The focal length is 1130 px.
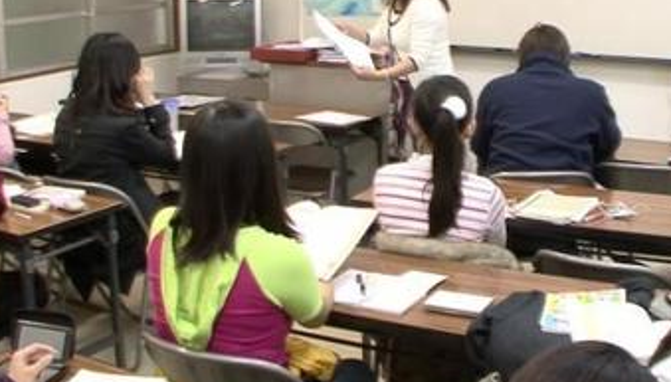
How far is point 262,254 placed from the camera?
7.71 ft

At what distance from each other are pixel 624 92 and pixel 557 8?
59 centimetres

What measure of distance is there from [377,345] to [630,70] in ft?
11.6

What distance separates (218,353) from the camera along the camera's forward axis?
2.40 m

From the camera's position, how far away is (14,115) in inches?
233

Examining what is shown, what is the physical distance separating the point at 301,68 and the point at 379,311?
3737 millimetres

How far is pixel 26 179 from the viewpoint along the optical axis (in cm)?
421

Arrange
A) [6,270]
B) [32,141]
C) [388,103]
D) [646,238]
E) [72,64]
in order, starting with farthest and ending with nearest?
1. [72,64]
2. [388,103]
3. [32,141]
4. [6,270]
5. [646,238]

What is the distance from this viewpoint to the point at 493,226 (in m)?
3.13

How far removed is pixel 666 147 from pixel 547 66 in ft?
3.62

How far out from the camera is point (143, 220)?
14.1 ft

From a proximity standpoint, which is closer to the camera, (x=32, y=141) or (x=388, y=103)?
(x=32, y=141)

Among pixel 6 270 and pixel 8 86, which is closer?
pixel 6 270

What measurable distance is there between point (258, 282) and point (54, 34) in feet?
16.4

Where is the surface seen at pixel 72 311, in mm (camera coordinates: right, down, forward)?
(-1113, 509, 4816)

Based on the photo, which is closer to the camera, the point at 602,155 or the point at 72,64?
the point at 602,155

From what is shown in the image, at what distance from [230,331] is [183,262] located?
177mm

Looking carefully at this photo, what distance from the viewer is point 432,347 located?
2.78 metres

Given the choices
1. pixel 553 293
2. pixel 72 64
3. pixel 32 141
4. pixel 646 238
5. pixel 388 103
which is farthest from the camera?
pixel 72 64

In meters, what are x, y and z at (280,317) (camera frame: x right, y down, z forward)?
(-0.12, 0.27, 2.42)

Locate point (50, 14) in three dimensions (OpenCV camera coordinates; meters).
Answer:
(-1.75, -1.08, 6.90)

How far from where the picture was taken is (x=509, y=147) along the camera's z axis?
4.20 meters

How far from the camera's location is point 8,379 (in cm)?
204
